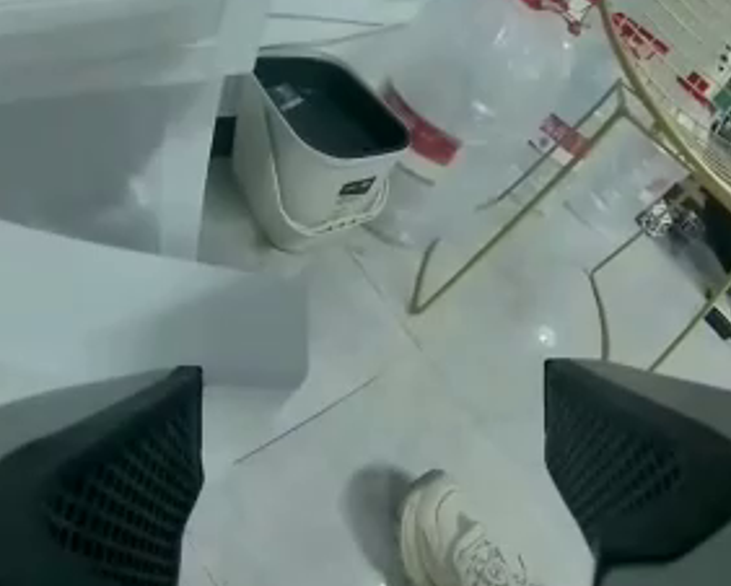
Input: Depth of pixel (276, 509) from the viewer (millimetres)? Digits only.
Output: 448
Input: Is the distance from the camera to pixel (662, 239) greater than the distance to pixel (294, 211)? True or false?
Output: true
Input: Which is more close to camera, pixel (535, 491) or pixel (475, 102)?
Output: pixel (475, 102)
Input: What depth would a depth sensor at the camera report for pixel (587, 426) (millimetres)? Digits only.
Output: 80
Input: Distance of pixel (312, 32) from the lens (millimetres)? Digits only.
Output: 535
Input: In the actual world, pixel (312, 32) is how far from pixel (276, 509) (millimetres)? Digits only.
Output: 678
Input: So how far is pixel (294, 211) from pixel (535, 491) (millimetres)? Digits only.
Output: 553
